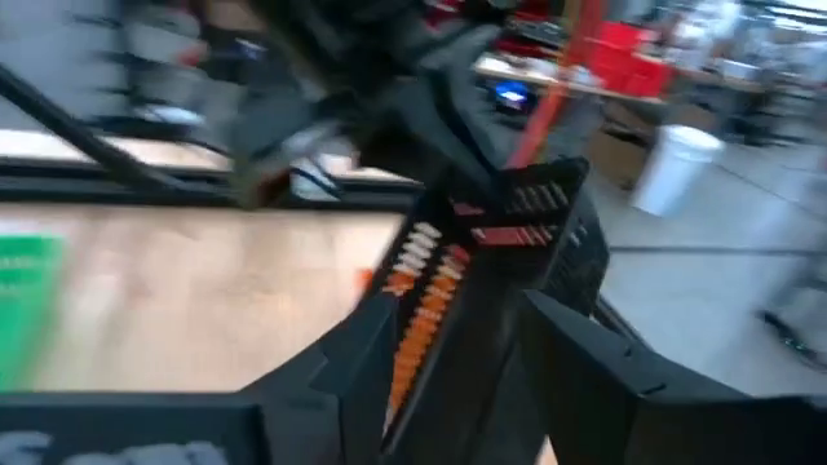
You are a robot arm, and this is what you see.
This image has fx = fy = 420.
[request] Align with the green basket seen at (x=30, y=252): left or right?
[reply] Pretty sure it's left.
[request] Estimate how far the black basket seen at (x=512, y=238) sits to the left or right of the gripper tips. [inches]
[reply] Best guess: 1.5 inches right.
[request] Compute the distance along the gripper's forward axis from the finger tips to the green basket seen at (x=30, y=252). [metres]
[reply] About 0.203 metres, forward only.
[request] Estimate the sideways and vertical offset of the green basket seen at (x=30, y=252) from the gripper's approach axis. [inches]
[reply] Move the gripper 12.3 inches left and 2.8 inches down.
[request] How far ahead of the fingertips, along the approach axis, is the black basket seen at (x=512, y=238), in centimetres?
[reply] I'd say 10.2 centimetres.
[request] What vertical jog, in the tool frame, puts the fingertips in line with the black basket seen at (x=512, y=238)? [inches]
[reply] The up/down move of the end effector in its own frame that lines it up with the black basket seen at (x=512, y=238) is 0.8 inches down.
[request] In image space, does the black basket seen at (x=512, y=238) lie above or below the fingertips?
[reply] In the photo, the black basket seen at (x=512, y=238) is above the fingertips.
